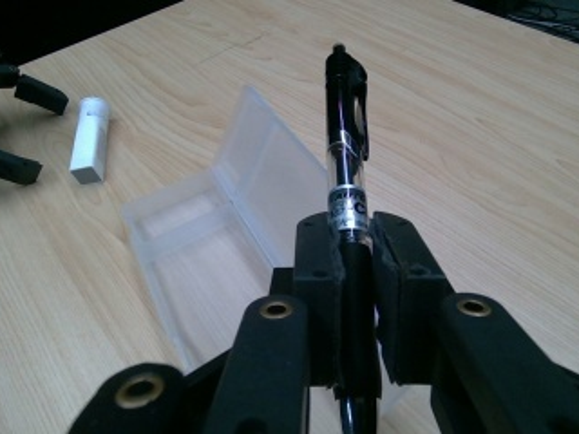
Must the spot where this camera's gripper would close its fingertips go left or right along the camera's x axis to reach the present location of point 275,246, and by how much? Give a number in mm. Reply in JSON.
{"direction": "left", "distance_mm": 26}

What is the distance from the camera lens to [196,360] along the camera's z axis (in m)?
0.236

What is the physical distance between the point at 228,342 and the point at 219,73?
11.61 inches

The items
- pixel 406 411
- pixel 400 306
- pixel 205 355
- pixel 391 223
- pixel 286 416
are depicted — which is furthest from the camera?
pixel 205 355

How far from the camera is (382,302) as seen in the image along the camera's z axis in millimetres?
85

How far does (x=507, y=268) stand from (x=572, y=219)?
0.226 feet

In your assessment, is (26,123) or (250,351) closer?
(250,351)

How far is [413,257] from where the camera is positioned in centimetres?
8.1

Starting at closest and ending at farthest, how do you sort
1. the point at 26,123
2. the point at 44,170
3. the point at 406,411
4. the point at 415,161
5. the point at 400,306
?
the point at 400,306
the point at 406,411
the point at 415,161
the point at 44,170
the point at 26,123

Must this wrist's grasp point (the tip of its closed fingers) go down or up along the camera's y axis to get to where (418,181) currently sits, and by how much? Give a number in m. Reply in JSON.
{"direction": "up", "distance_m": 0.036}

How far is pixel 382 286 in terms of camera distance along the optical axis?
0.280ft

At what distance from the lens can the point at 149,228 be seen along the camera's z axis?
0.302m

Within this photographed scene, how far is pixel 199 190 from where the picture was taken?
319 mm

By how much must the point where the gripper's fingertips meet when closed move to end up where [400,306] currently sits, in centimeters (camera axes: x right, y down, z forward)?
(0.4, 0.9, -3.6)

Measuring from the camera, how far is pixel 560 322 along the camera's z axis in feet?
0.732

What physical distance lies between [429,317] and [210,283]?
8.27 inches

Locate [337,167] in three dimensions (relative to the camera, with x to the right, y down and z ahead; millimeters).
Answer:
(14, -15, 116)

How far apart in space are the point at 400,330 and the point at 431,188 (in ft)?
0.794

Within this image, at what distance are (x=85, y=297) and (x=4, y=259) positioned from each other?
79mm

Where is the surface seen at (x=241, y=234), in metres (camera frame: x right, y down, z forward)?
(-0.034, 0.013, 0.289)

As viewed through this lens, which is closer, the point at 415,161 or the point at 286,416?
the point at 286,416

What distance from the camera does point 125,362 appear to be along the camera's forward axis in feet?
0.788

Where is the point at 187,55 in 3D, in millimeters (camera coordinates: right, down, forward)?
(-114, -182, 451)

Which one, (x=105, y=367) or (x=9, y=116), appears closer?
(x=105, y=367)

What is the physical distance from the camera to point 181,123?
37.5 centimetres

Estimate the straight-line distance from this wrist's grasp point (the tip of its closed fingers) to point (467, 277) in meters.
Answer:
0.172
